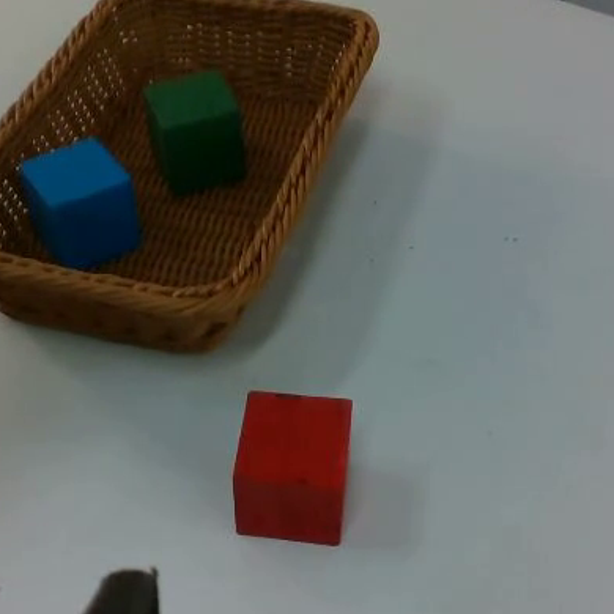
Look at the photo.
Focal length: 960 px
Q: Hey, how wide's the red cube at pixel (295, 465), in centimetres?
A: 4.9 cm
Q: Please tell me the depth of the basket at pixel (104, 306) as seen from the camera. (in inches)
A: 19.8 in
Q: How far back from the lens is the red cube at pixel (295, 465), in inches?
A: 16.6 in
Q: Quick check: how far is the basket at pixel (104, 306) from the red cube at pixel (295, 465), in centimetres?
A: 14.4 cm
